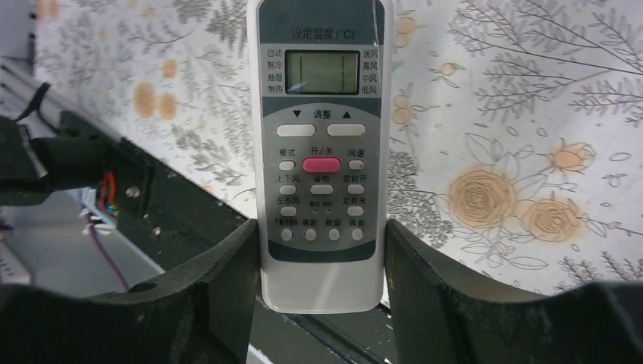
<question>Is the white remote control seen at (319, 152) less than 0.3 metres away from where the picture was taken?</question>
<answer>yep</answer>
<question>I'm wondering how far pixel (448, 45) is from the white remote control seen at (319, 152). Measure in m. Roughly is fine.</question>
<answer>roughly 0.14 metres</answer>
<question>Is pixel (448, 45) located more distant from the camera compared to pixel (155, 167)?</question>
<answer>nope</answer>
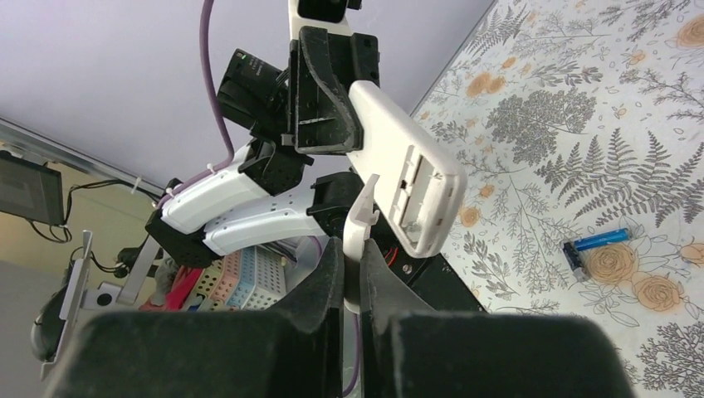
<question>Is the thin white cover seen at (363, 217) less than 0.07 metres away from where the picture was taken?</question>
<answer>nope</answer>
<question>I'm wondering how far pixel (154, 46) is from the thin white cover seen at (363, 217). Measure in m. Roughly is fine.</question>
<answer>roughly 0.67 metres</answer>
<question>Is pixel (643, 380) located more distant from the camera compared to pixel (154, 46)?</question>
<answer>nope</answer>
